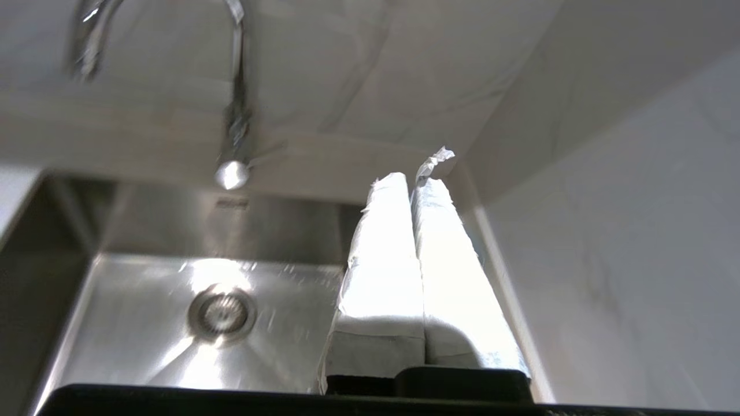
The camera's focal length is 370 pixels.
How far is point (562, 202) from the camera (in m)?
0.48
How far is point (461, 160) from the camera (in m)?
0.71
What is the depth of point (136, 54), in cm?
50.1
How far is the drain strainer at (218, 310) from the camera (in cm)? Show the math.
Real span ≈ 11.1 cm
Endpoints: (206, 289), (236, 339)
Span in pixels = √((236 − 206)² + (339 − 289)²) = 58 px
Depth = focal length × real span / span in pixels = 370 × 11.1 / 58 = 70.8 cm
